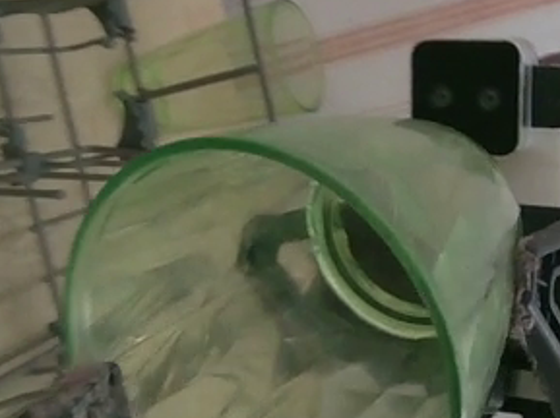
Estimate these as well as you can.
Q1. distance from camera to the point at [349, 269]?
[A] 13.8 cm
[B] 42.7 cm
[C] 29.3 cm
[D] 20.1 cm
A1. D

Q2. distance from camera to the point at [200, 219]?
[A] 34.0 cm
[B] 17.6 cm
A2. B

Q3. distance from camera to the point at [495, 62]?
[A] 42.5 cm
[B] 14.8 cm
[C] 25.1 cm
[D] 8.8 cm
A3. C

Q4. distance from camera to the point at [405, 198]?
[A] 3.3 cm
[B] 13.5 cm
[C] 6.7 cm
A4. B

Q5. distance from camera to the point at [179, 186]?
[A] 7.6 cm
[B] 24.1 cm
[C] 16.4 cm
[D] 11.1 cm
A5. C

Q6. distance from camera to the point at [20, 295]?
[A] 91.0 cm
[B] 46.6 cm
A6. B

